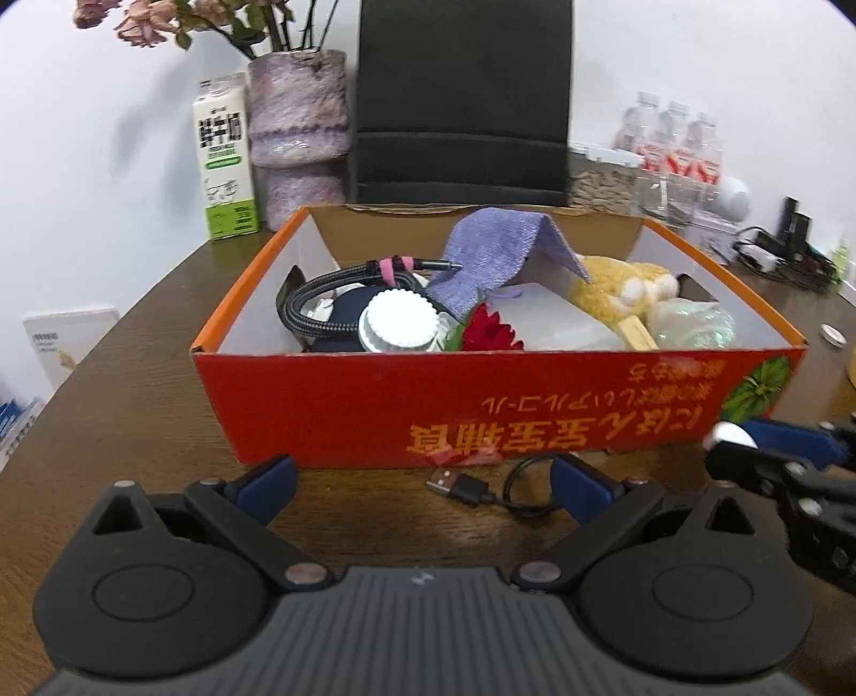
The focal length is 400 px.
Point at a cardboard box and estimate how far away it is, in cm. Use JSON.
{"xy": [328, 409], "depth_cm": 15.7}
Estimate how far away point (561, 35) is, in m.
0.328
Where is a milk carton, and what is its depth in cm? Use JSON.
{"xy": [218, 107], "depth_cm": 39.1}
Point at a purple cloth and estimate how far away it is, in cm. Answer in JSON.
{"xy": [491, 240], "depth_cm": 25.0}
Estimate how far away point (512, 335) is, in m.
0.184
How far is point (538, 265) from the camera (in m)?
0.267
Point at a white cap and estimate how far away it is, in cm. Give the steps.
Pixel: (399, 320)
Edges: (359, 321), (438, 318)
Apparent span = √((438 - 359)² + (321 - 318)²) = 79 px
Physical span ≈ 4.0 cm
Distance from the camera = focal length × physical span / apparent span = 400 × 4.0 / 79 = 20.3 cm
